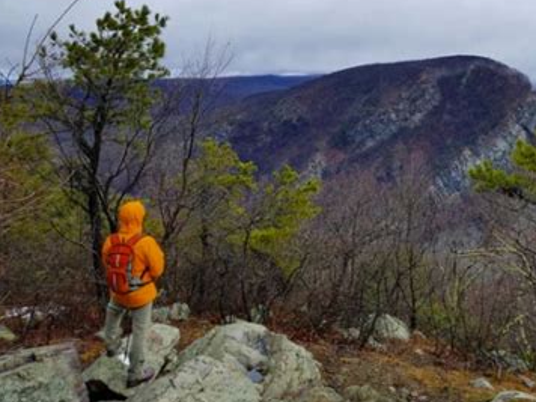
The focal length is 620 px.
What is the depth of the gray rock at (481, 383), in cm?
749.4
